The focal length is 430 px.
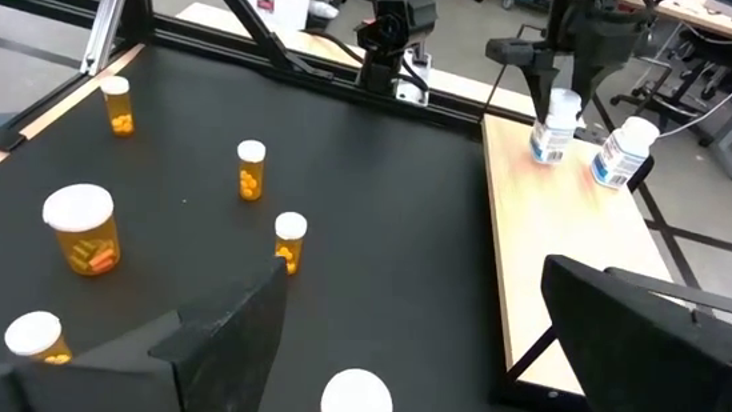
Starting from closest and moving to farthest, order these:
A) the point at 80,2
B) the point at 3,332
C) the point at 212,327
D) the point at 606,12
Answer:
1. the point at 212,327
2. the point at 3,332
3. the point at 606,12
4. the point at 80,2

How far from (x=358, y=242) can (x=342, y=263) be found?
33 millimetres

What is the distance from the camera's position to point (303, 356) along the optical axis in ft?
1.17

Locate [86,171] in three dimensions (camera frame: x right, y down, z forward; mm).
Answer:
(-286, -36, 440)

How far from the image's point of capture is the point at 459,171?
1.897 feet

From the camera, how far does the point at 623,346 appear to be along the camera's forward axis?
7.6 cm

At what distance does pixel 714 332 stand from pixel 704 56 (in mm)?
3296

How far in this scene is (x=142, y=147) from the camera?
480mm

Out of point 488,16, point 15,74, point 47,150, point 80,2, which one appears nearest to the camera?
point 47,150

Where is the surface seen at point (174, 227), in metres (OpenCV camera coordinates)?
(-0.185, 0.020, 0.416)

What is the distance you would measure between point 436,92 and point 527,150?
18.5 cm

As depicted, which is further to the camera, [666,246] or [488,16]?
[488,16]

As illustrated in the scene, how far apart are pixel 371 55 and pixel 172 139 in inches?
11.55

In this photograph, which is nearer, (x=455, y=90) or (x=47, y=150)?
(x=47, y=150)

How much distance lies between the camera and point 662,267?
0.46 meters

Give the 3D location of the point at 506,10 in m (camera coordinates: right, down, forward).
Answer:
(1.280, -1.794, 3.870)

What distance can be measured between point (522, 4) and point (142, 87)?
14.195 ft

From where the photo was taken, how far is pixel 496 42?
460 mm

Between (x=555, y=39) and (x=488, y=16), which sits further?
(x=488, y=16)

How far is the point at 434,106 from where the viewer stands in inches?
25.76

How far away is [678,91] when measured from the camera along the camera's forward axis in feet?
9.43

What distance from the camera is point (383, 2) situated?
56.3 centimetres

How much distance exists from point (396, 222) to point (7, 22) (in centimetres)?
259.4
